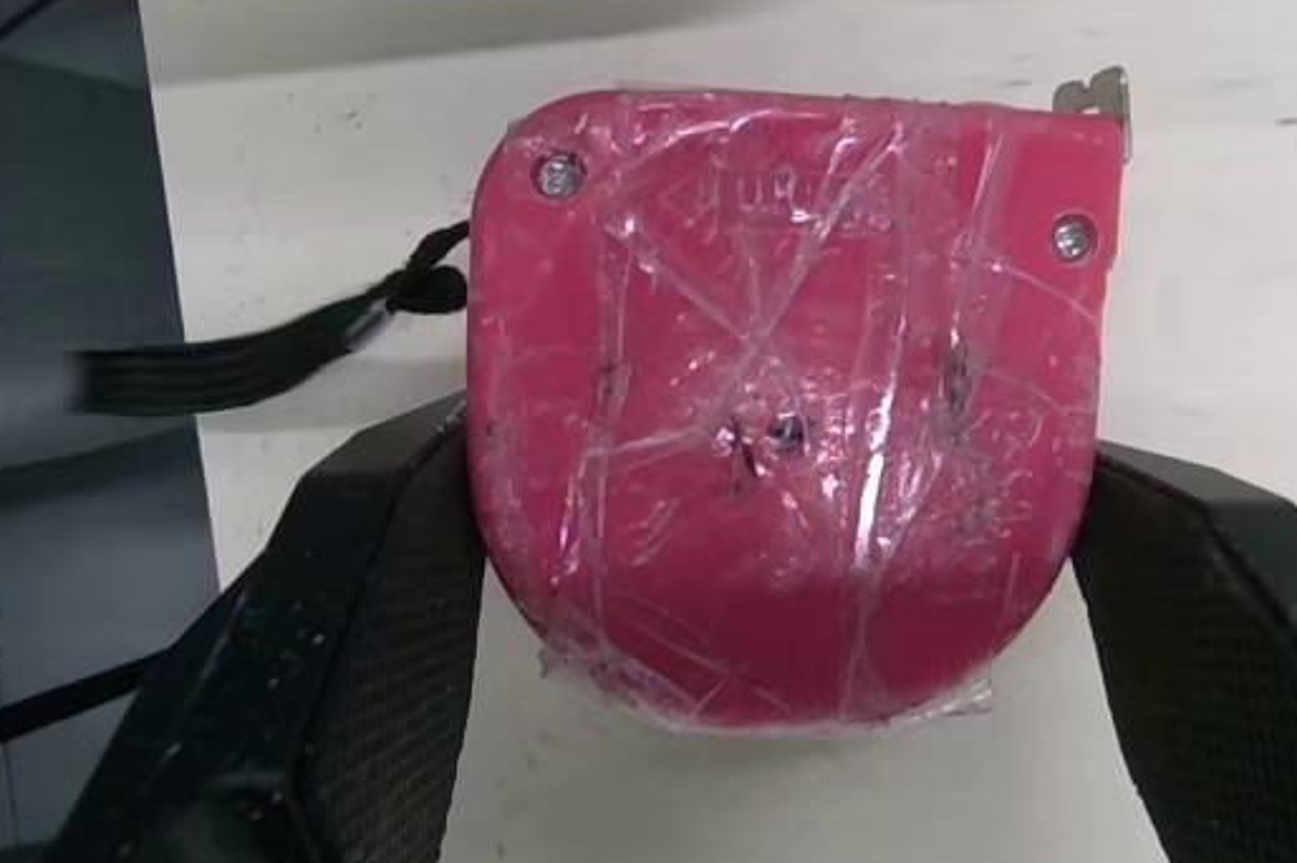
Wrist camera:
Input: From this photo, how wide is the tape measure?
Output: 5.5 centimetres
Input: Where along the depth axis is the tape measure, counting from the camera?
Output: 8.5 centimetres
